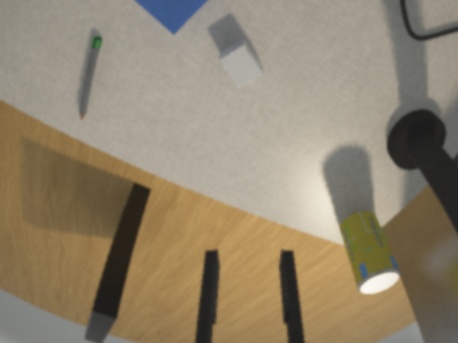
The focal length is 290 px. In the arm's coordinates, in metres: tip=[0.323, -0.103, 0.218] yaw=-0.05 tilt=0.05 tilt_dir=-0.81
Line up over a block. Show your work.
Block: pixel (241, 63)
Spot straight below the gripper: (241, 65)
Gap right in the picture ~ 0.000 m
Gap up in the picture ~ 0.002 m
Picture right, in the arm's axes = (cos(yaw), sin(yaw)) = (cos(-0.05), sin(-0.05)) = (0.999, -0.050)
Picture up, in the arm's axes = (-sin(yaw), cos(yaw)) = (0.050, 0.999)
Move = gap right * picture right + gap up * picture up = 0.000 * (0.999, -0.050) + 0.002 * (0.050, 0.999) = (0.000, 0.002) m
Target = tip + move = (0.323, -0.103) + (0.000, 0.002) = (0.323, -0.101) m
Length of the move = sqrt(0.000**2 + 0.002**2) = 0.002 m
Lined up already (within 0.02 m)? 0.002 < 0.02, so yes
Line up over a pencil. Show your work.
Pencil: pixel (89, 75)
Spot straight below the gripper: (241, 65)
Gap right in the picture ~ -0.171 m
Gap up in the picture ~ -0.007 m
Picture right, in the arm's axes = (cos(yaw), sin(yaw)) = (cos(-0.05), sin(-0.05)) = (0.999, -0.050)
Picture up, in the arm's axes = (-sin(yaw), cos(yaw)) = (0.050, 0.999)
Move = gap right * picture right + gap up * picture up = -0.171 * (0.999, -0.050) + (-0.007) * (0.050, 0.999) = (-0.171, 0.002) m
Target = tip + move = (0.323, -0.103) + (-0.171, 0.002) = (0.152, -0.101) m
Length of the move = sqrt((-0.171)**2 + 0.002**2) = 0.171 m
Lined up already (within 0.02 m)? 0.171 >= 0.02, so no
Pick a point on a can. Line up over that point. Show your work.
Can: pixel (368, 252)
Spot straight below the gripper: (241, 65)
Gap right in the picture ~ 0.175 m
Gap up in the picture ~ -0.241 m
Picture right, in the arm's axes = (cos(yaw), sin(yaw)) = (cos(-0.05), sin(-0.05)) = (0.999, -0.050)
Picture up, in the arm's axes = (-sin(yaw), cos(yaw)) = (0.050, 0.999)
Move = gap right * picture right + gap up * picture up = 0.175 * (0.999, -0.050) + (-0.241) * (0.050, 0.999) = (0.163, -0.250) m
Target = tip + move = (0.323, -0.103) + (0.163, -0.250) = (0.486, -0.353) m
Length of the move = sqrt(0.163**2 + (-0.250)**2) = 0.298 m
Lined up already (within 0.02 m)? 0.298 >= 0.02, so no
